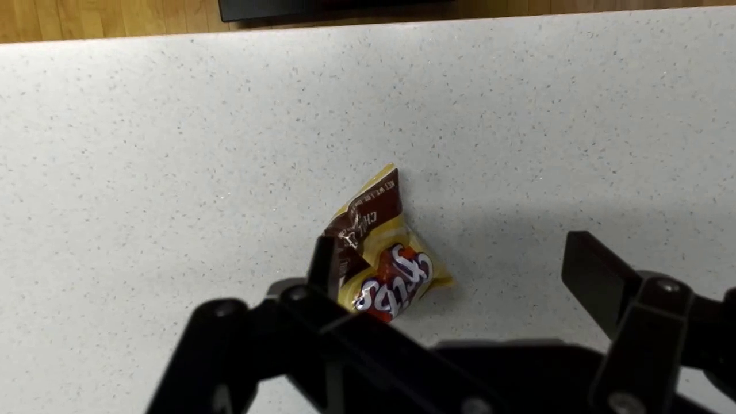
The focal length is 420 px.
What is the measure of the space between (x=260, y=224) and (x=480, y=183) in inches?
7.76

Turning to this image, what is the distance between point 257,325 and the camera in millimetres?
111

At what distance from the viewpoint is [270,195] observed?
1.209 feet

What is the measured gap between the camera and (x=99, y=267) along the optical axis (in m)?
0.384

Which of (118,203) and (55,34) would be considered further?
(55,34)

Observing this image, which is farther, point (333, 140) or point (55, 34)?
point (55, 34)

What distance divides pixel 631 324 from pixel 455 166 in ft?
0.913

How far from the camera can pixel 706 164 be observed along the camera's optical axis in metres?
0.358

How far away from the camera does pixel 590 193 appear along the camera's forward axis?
0.365 m

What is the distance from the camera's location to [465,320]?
39.0 cm

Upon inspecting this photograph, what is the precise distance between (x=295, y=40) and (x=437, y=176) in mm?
163

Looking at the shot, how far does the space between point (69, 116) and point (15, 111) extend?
46 millimetres

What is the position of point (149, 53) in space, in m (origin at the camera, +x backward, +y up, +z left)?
(-0.345, 0.123, 0.183)

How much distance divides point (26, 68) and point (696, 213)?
583 mm

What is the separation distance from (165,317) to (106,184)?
13.2 cm

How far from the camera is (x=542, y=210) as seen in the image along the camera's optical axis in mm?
368

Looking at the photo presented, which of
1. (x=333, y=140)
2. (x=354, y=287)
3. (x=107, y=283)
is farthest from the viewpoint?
(x=107, y=283)

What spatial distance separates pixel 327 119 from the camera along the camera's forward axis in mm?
354

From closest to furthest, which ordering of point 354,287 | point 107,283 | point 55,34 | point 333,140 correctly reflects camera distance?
1. point 354,287
2. point 333,140
3. point 107,283
4. point 55,34

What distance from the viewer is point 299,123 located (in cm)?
35.5

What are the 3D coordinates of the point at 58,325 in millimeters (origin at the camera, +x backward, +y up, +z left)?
(-396, -116, 295)

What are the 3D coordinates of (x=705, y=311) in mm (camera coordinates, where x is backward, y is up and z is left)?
(-110, -29, -87)
